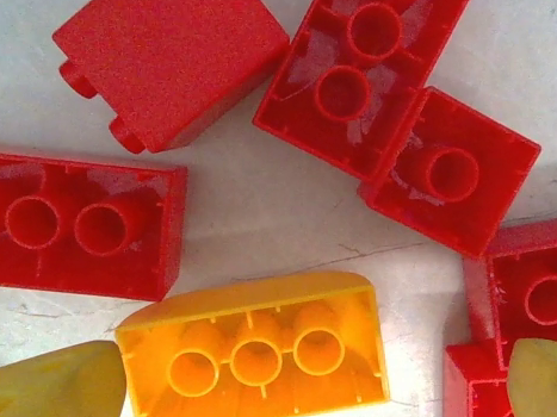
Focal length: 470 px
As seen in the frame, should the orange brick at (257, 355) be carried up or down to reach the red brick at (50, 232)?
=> up
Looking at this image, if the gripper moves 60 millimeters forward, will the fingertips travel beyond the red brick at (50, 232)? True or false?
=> true
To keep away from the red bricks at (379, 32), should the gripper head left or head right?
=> left
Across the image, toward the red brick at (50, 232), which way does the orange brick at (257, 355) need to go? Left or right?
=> left
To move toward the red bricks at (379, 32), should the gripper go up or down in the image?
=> up
